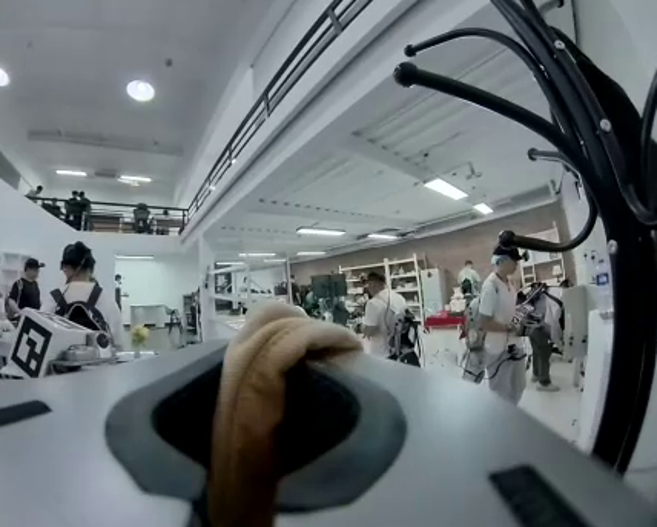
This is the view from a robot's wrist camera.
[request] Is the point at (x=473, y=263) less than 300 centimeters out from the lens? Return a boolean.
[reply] false
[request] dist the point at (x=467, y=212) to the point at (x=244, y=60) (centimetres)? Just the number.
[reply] 561
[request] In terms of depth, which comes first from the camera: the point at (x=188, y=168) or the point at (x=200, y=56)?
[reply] point at (x=200, y=56)
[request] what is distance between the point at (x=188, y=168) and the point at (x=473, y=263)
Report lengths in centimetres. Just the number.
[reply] 846
